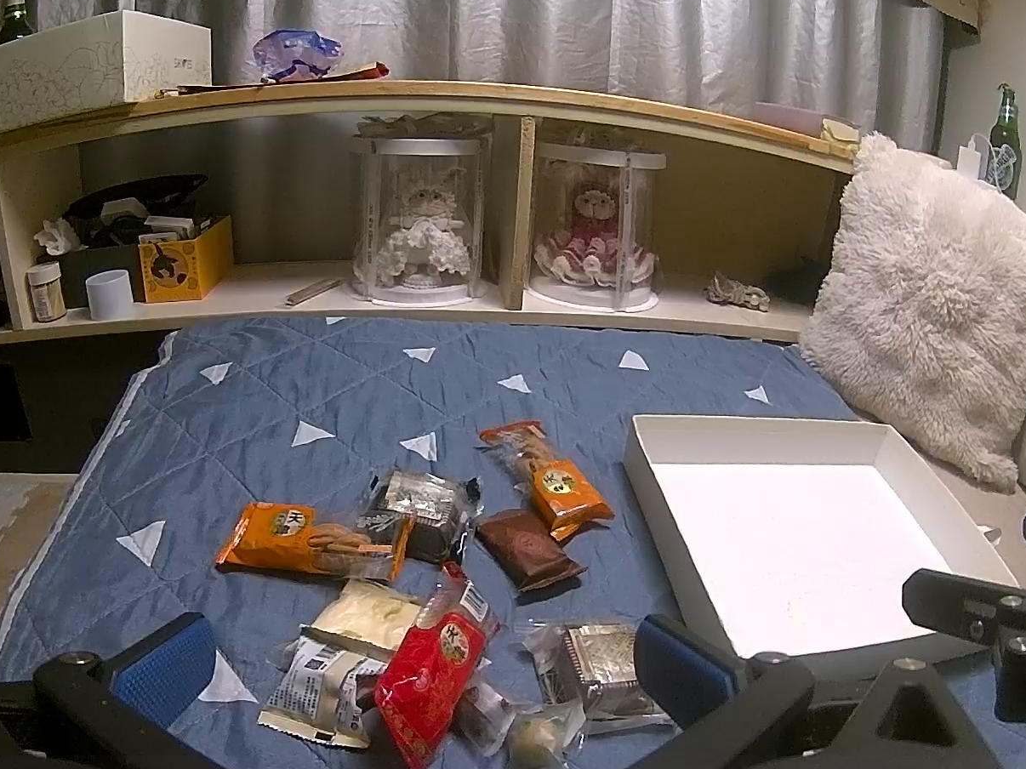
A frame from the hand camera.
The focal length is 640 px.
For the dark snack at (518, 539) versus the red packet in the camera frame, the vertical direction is up.
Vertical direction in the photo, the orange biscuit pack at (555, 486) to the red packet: down.
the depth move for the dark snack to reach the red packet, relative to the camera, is closer
